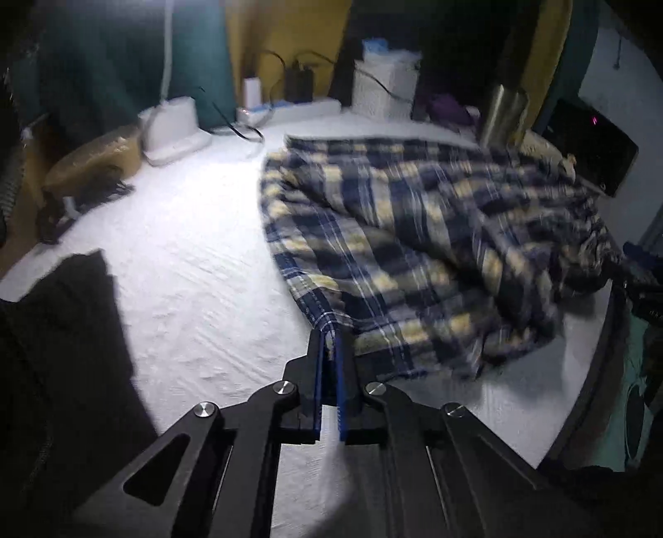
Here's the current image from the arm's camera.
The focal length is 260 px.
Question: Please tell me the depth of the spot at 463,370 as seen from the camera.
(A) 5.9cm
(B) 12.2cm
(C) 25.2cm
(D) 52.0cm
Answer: B

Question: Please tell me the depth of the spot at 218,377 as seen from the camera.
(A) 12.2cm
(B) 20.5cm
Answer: A

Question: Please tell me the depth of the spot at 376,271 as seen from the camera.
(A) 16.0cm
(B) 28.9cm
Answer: A

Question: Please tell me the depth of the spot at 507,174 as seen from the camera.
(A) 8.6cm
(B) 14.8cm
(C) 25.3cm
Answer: C

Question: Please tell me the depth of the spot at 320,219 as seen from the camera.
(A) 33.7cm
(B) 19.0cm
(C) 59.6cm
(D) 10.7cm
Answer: B

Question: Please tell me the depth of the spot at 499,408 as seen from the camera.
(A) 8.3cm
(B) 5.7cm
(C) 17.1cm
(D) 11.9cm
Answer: D

